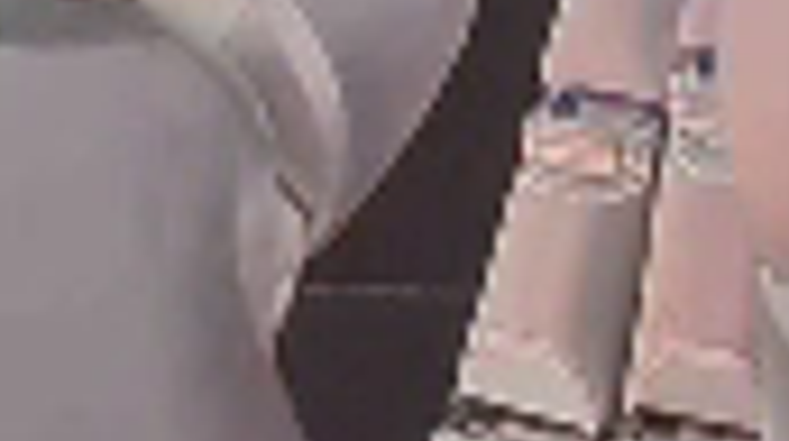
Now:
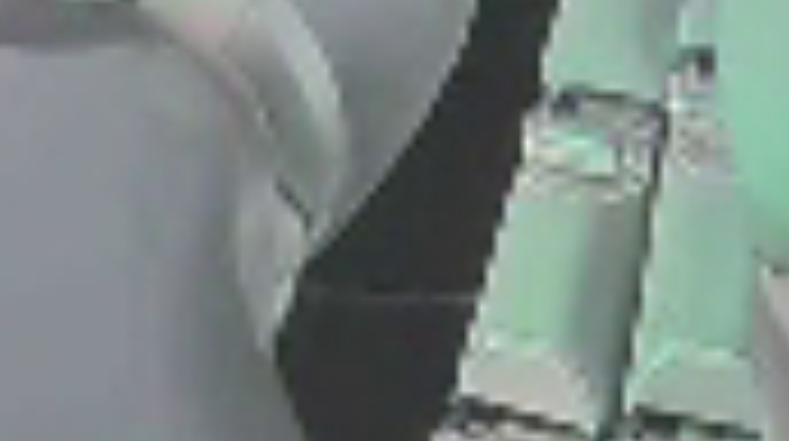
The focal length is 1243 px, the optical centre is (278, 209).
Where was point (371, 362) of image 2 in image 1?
[371, 360]
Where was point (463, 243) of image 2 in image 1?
[463, 241]
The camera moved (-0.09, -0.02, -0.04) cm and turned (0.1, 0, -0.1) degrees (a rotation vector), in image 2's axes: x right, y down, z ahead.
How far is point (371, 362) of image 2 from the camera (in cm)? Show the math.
Match in image 1: (371, 360)
Lens distortion: too large to triangulate
Depth ≈ 77.4 cm
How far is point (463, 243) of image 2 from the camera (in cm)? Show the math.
Match in image 1: (463, 241)
Lens distortion: small
Corrected for the turn = (463, 241) rotated by (-0.1, 0, 0.1) degrees = (463, 243)
Disparity in x = 463 − 463 = 0 px, too small to triangulate
Depth ≈ 77.8 cm
